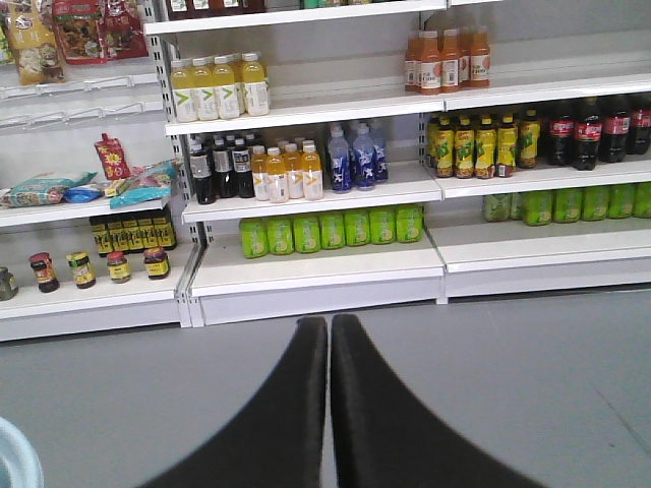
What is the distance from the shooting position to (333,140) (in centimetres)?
172.8

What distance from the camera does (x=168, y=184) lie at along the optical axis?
5.751 ft

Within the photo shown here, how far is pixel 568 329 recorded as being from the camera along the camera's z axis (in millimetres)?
1636

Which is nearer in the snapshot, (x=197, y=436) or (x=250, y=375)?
(x=197, y=436)

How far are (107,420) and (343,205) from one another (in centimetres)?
96.5

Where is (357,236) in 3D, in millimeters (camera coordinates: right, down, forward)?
(133, 31, 1922)

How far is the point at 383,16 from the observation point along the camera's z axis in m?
1.800

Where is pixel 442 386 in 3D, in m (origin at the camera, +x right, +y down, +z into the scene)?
(0.344, 0.454, 1.448)

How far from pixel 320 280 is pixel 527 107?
0.982 meters

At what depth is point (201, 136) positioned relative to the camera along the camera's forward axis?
1.805 metres

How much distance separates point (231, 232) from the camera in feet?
6.800

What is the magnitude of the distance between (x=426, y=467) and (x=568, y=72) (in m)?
2.126

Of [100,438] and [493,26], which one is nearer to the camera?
[100,438]

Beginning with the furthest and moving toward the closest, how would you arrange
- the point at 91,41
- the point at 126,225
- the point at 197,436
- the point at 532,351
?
the point at 126,225 > the point at 91,41 > the point at 532,351 > the point at 197,436

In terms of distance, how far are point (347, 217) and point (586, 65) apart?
3.487 feet

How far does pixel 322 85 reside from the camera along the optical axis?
189.0cm

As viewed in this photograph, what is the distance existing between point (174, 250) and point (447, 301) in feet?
3.539

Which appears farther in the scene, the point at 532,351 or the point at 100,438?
the point at 532,351

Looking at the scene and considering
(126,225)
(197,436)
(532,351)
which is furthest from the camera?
(126,225)

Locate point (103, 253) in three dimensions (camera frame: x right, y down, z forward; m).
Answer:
(-0.858, 0.099, 1.987)

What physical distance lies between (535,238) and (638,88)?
594mm

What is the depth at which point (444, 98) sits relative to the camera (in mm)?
1638

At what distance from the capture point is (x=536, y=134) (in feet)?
5.829
